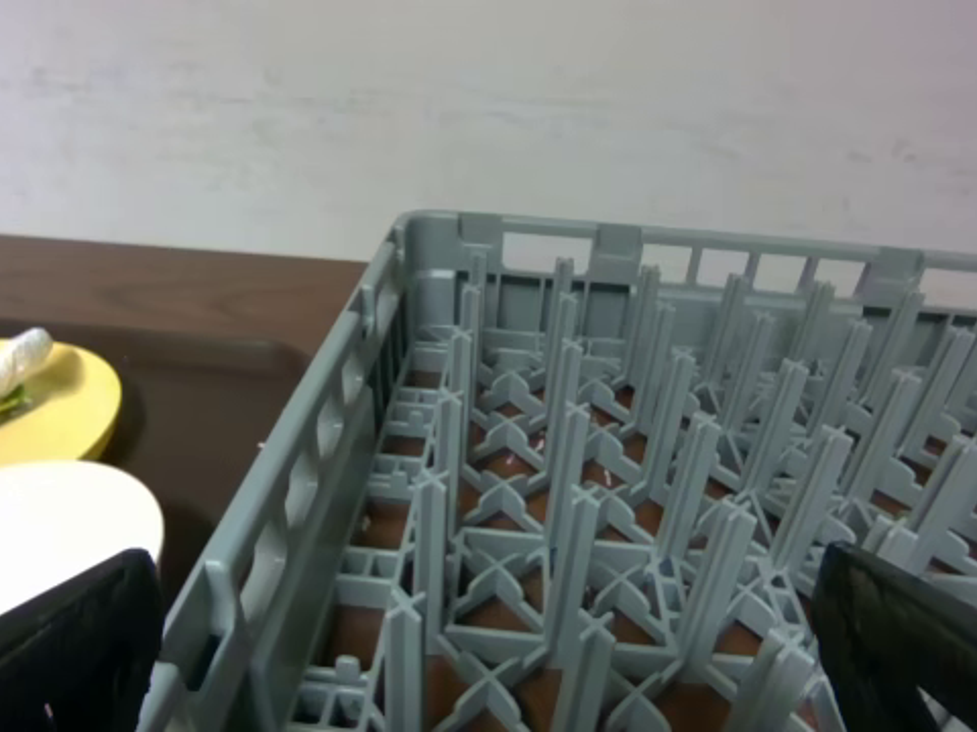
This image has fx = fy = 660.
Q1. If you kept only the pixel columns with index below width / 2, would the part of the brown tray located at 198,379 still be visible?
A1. Yes.

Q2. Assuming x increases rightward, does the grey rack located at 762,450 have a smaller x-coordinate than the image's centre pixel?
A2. No.

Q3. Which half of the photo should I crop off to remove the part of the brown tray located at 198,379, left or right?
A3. Left.

